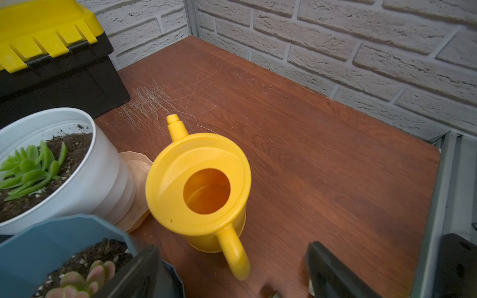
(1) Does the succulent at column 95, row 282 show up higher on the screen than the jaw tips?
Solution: no
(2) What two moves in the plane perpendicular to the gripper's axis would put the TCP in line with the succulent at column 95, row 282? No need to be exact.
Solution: 12 cm to the left, then 6 cm down
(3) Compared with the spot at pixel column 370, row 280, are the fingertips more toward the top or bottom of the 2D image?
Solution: top
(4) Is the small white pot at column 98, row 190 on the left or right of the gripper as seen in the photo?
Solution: left
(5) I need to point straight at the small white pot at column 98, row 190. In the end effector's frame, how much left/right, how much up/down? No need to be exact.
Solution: 14 cm to the left, then 2 cm down
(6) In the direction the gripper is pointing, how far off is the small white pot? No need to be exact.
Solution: 8 cm
